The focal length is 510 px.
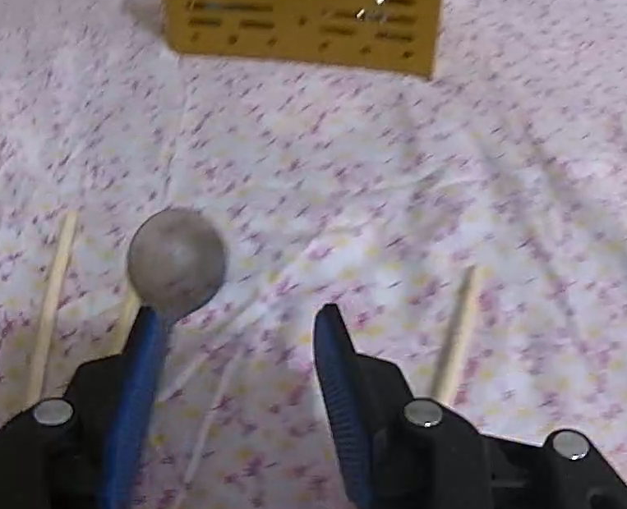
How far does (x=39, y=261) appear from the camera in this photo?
0.604ft

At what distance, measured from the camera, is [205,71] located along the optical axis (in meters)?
0.261

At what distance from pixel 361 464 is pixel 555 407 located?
0.359 feet

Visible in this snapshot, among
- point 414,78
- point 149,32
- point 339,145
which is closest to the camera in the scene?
point 339,145

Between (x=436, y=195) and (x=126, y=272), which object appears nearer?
(x=126, y=272)

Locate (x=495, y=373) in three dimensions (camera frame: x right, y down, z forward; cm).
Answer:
(6.3, 4.2, 16.4)

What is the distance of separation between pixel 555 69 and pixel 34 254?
11.60 inches

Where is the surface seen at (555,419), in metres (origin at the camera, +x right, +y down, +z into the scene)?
(0.084, 0.058, 0.154)

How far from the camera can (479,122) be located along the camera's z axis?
235 mm

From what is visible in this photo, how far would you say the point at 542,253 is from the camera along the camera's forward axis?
192mm

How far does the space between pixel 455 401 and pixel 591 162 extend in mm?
141

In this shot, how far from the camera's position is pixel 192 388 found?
0.160m

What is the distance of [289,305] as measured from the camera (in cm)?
17.9

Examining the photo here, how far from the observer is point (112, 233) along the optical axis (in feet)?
0.635

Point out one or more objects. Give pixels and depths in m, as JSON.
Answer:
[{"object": "metal spoon", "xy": [177, 260], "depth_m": 0.175}]

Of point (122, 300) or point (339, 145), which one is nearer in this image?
point (122, 300)

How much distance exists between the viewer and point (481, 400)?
15.9 cm

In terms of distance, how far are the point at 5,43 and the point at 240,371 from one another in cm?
28.6
